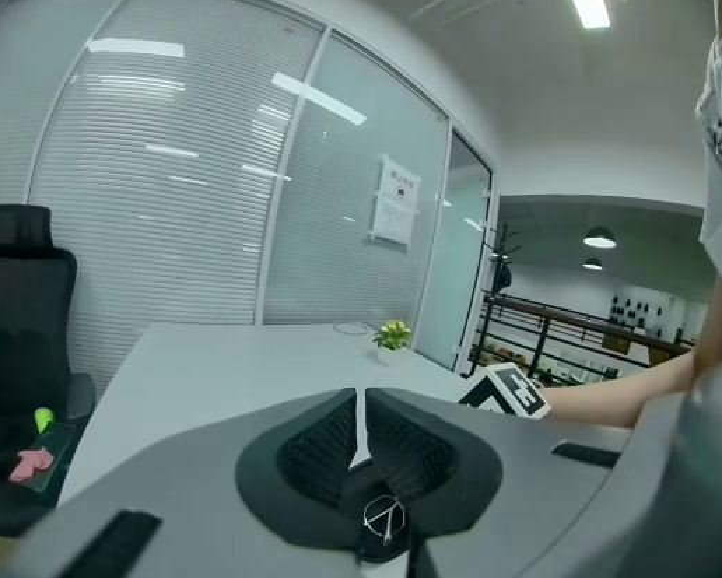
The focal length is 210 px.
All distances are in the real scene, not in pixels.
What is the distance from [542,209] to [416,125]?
75.40 inches

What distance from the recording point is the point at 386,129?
101.5 cm

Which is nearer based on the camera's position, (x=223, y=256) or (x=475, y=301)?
(x=223, y=256)

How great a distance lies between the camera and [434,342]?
1787 millimetres

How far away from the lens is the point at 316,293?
998 millimetres

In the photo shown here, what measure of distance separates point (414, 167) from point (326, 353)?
3.874ft

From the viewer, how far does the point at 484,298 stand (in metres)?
1.965

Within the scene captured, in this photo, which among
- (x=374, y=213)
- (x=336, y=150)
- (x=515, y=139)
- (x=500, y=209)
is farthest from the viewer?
(x=500, y=209)

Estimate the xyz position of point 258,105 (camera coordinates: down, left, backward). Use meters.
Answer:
(-0.757, 0.419, -0.650)

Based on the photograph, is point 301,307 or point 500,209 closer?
point 301,307

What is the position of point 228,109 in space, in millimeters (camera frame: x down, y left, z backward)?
(-706, 515, -592)

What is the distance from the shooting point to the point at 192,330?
636 millimetres

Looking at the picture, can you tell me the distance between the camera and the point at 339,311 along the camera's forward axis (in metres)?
1.091

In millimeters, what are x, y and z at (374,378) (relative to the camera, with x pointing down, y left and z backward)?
(269, -41, -605)

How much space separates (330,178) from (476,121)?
164.9cm

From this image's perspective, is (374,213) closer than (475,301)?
Yes

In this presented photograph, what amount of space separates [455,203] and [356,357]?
148.6 cm

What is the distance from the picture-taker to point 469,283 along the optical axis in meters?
1.939

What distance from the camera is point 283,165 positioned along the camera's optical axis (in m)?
0.778

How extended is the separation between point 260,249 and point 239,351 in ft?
1.390

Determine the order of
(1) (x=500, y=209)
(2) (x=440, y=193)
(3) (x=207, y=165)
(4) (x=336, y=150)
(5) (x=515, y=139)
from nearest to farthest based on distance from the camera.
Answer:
(3) (x=207, y=165) → (4) (x=336, y=150) → (2) (x=440, y=193) → (5) (x=515, y=139) → (1) (x=500, y=209)

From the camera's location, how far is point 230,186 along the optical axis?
2.254ft

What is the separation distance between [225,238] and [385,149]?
93.4cm
